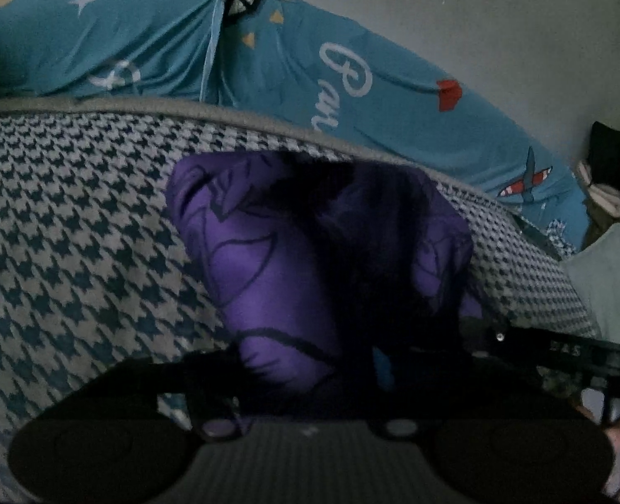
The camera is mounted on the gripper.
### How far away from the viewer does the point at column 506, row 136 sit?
Approximately 47.3 cm.

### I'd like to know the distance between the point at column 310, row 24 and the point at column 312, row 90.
Approximately 9.2 cm.

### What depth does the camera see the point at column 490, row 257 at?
Approximately 36.5 cm.

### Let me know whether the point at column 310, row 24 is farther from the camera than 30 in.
No.

